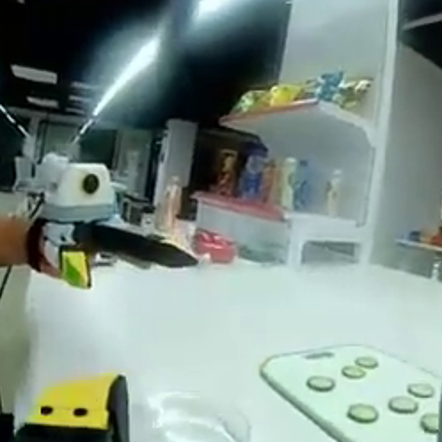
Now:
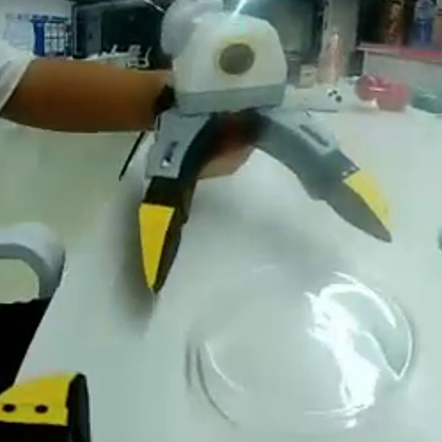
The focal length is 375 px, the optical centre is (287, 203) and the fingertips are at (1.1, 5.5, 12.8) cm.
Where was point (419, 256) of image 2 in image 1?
[243, 381]
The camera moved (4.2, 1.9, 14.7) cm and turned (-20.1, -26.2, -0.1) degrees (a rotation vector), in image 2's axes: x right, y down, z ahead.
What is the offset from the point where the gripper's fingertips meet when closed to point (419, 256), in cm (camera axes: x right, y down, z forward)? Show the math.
In image 1: (243, 381)
Lens distortion: too large to triangulate
Depth: about 26.2 cm
Right of the camera: about 9.7 cm
Down from the camera: about 3.9 cm
From the fingertips = (right, down, depth) - fingertips = (9.7, 3.9, 26.2) - (1.1, 5.5, 12.8) = (8.6, -1.6, 13.4) cm
Between the fingers? no
